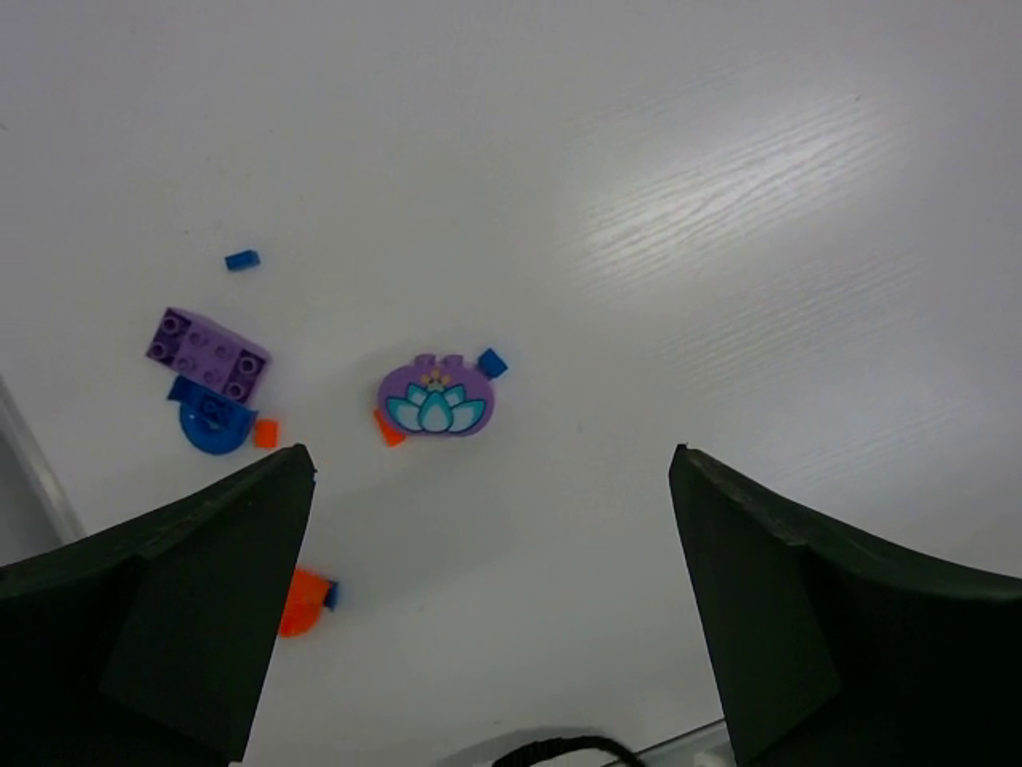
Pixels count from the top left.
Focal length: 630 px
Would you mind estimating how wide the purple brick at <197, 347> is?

3.3 centimeters

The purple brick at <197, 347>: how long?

6.1 centimeters

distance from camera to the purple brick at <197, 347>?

34.6 centimeters

